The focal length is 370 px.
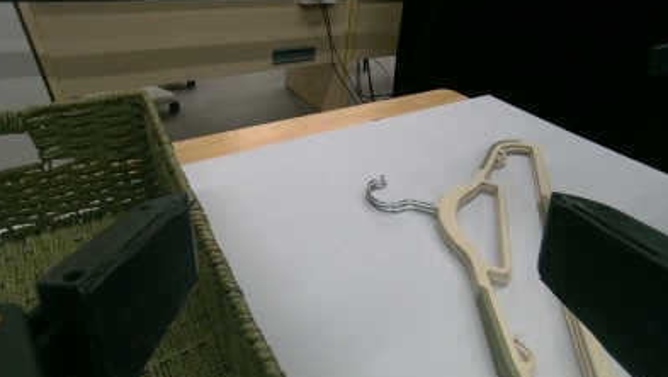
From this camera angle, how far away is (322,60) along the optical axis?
168.4cm

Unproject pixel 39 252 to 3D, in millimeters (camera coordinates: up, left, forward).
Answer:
(-55, 252, 310)

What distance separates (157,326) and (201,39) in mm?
1486

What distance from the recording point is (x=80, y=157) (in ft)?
1.051

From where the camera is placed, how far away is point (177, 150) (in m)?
0.509

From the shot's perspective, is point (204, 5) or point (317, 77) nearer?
point (204, 5)

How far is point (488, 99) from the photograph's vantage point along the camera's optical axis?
707 mm

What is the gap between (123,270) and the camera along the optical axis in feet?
0.211

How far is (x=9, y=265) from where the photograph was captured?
0.977 ft

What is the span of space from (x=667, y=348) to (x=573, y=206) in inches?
1.17

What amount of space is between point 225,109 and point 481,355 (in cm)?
187.6

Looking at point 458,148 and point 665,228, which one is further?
point 458,148

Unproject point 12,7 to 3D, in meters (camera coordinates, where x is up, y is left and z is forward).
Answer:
(0.510, 0.904, 1.014)

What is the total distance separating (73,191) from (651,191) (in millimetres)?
672

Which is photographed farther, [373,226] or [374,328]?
[373,226]

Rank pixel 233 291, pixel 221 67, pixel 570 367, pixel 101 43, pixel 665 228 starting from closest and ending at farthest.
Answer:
pixel 233 291, pixel 570 367, pixel 665 228, pixel 101 43, pixel 221 67

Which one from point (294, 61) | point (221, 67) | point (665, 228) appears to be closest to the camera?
point (665, 228)

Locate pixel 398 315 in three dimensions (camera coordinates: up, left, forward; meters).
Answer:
(-0.103, -0.053, 0.302)

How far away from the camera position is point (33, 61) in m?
1.100

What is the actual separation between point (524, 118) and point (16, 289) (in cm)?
71.8

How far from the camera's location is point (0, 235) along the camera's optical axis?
1.033 feet

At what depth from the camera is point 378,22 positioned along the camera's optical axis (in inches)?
67.80

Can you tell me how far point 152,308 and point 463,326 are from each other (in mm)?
277
